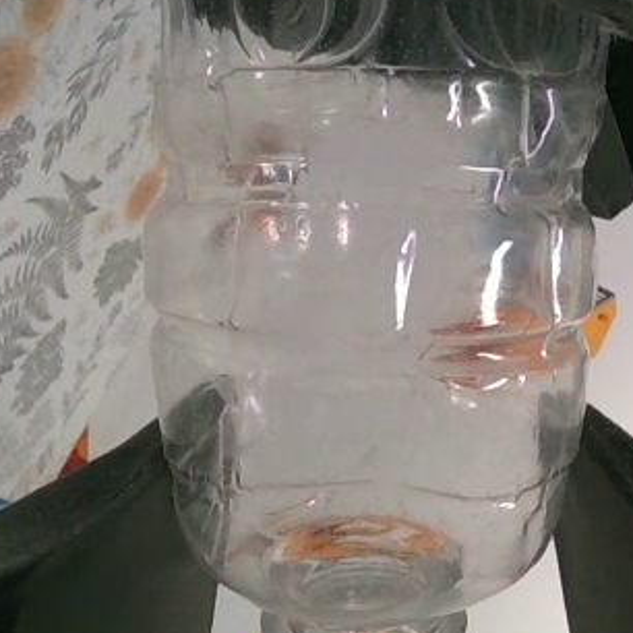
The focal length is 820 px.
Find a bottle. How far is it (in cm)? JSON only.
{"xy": [371, 236], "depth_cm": 9.2}
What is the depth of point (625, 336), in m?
0.729
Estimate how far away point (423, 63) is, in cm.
9.2
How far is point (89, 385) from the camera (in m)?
0.657
